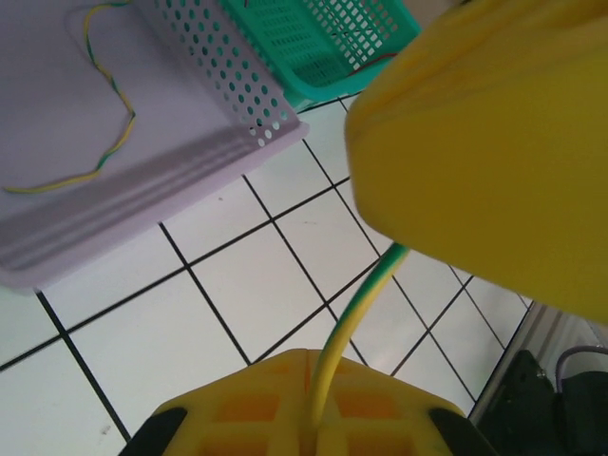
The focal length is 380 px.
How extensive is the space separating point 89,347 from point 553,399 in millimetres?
446

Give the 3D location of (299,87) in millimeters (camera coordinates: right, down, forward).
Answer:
(-2, -119, 314)

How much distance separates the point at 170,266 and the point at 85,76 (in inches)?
7.34

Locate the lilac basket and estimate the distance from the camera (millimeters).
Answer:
(238,105), 373 millimeters

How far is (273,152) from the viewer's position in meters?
0.306

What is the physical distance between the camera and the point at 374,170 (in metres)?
0.050

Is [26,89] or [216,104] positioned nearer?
[26,89]

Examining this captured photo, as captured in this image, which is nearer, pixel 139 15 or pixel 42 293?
pixel 42 293

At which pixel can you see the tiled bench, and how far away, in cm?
(238, 314), 32.6 cm

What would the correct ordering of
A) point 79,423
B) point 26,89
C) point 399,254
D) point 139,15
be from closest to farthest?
point 399,254 < point 79,423 < point 26,89 < point 139,15

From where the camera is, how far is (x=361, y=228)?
441 millimetres

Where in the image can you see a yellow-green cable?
(341, 331)

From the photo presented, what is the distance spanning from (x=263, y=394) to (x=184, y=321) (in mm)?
250

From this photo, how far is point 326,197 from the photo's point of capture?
0.429m

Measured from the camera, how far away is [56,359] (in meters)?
0.250

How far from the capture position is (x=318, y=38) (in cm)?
52.3

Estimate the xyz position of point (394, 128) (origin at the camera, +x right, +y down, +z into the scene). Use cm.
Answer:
(1.1, -1.2, 4.5)

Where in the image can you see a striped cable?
(132, 115)

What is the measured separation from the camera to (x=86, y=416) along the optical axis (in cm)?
24.7

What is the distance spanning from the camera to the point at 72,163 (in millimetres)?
298

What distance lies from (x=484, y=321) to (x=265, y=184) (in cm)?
34.1
